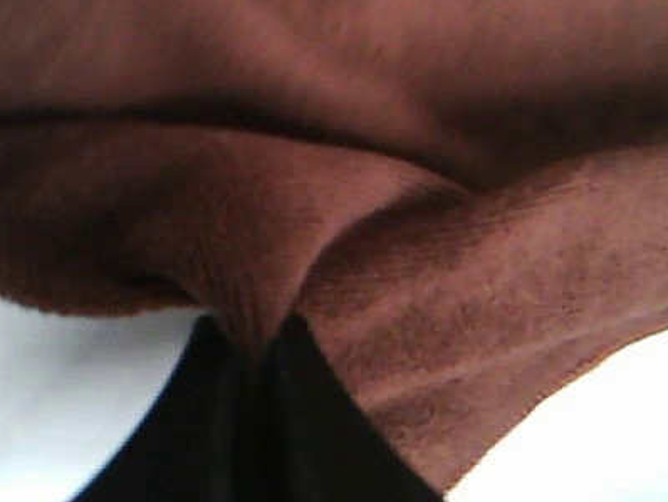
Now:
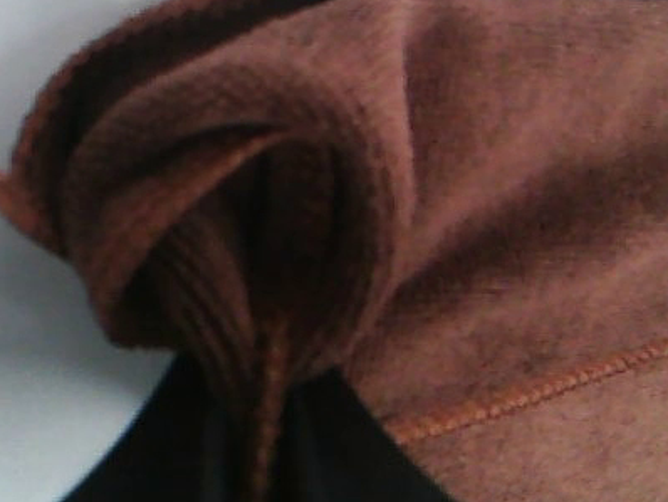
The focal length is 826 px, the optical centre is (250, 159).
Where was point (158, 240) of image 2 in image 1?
moved
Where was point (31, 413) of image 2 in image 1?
out of view
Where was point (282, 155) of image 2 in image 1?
moved
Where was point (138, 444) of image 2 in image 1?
on the gripper
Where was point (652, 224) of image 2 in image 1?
out of view
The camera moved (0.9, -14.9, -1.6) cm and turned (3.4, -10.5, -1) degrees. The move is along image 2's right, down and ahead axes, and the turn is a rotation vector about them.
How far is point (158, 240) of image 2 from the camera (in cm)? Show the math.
Same point in image 1: it moved, so can't triangulate
Depth: about 9.9 cm
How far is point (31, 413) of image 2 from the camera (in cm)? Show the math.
Same point in image 1: out of view, so can't triangulate
Depth: about 11.8 cm
